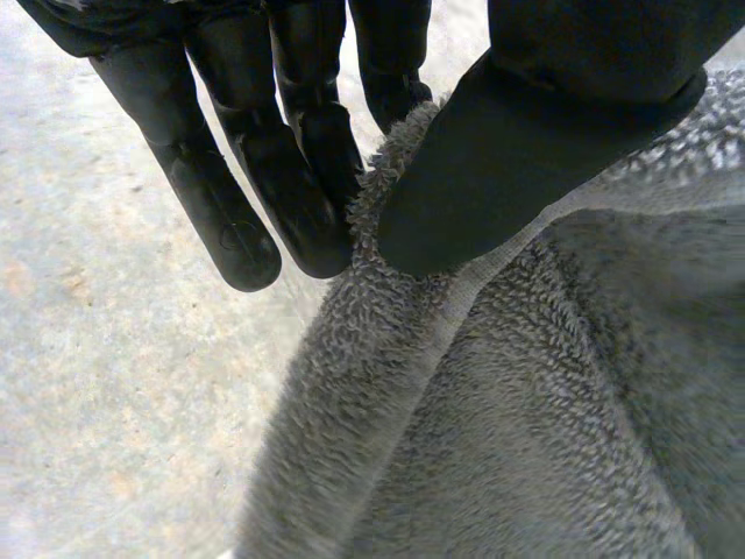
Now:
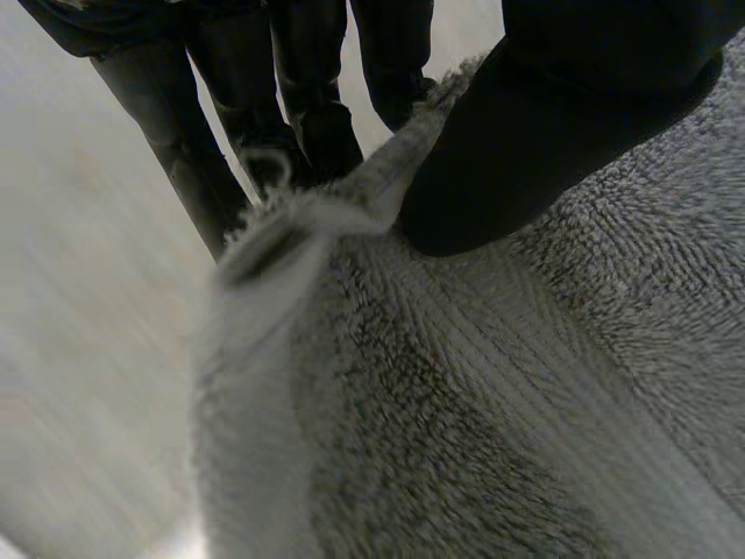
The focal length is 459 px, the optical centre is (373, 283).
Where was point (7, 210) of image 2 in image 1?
out of view
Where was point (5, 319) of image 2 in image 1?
out of view
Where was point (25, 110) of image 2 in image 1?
[36, 226]
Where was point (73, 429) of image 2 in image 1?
out of view
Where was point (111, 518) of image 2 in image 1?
out of view
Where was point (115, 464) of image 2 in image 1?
out of view
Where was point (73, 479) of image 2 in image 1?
out of view
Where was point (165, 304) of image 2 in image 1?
[117, 420]
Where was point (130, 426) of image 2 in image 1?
[47, 540]
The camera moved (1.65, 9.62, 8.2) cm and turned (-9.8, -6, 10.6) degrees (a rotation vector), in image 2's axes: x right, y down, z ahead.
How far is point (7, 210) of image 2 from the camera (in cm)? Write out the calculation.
In image 1: out of view, so can't triangulate
Estimated depth ≈ 49.9 cm
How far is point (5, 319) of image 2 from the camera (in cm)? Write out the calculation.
In image 1: out of view, so can't triangulate
Estimated depth ≈ 50.2 cm
